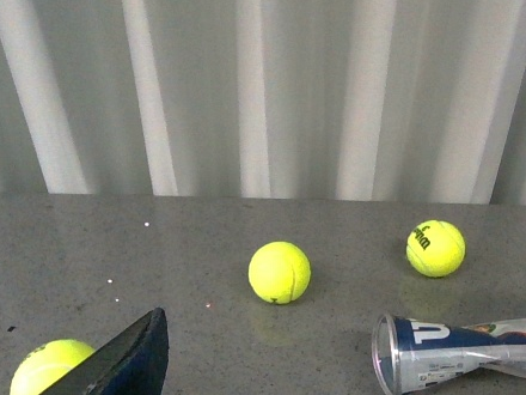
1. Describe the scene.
Three tennis balls are spread over a flat surface, with a clear tube lying on its side at the right. A dark gripper finger reaches in at the lower left, and a pleated backdrop stands behind.
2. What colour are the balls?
The balls are bright yellow-green.
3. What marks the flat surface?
It has scattered small specks.
4. How far is it from the fingertips to the can located at (477,346) in cm?
31.2 cm
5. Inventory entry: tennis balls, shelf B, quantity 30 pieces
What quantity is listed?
30 pieces
